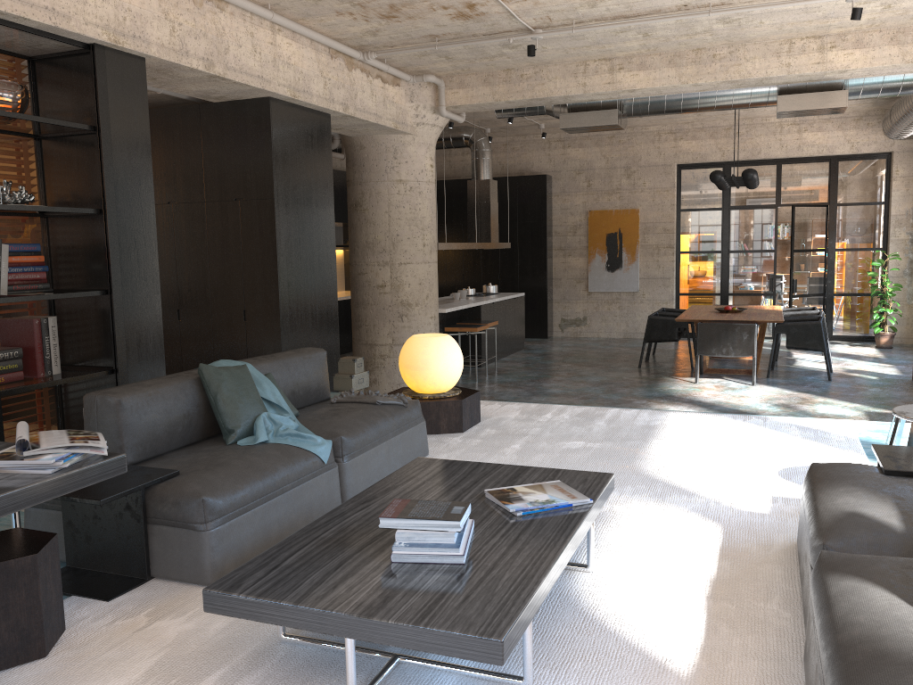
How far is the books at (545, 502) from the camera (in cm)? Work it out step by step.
Edge pixels: (485, 490), (593, 501)
Actual span ≈ 40.7 cm
Span in pixels = √((593 − 485)² + (501 − 490)²) = 109 px
Focal length ≈ 790 px
Distance from the camera = focal length × actual span / span in pixels = 790 × 40.7 / 109 = 295.0 cm
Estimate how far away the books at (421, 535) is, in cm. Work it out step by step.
Edge pixels: (379, 526), (474, 526)
Actual span ≈ 30.5 cm
Span in pixels = 474 − 379 = 95 px
Distance from the camera = focal length × actual span / span in pixels = 790 × 30.5 / 95 = 253.6 cm
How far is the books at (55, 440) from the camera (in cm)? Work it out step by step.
Edge pixels: (15, 437), (106, 442)
Actual span ≈ 32.1 cm
Span in pixels = √((106 − 15)² + (442 − 437)²) = 91 px
Distance from the camera = focal length × actual span / span in pixels = 790 × 32.1 / 91 = 278.7 cm
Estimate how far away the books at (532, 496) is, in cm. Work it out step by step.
Edge pixels: (485, 490), (592, 502)
Actual span ≈ 40.6 cm
Span in pixels = √((592 − 485)² + (502 − 490)²) = 108 px
Distance from the camera = focal length × actual span / span in pixels = 790 × 40.6 / 108 = 297.0 cm
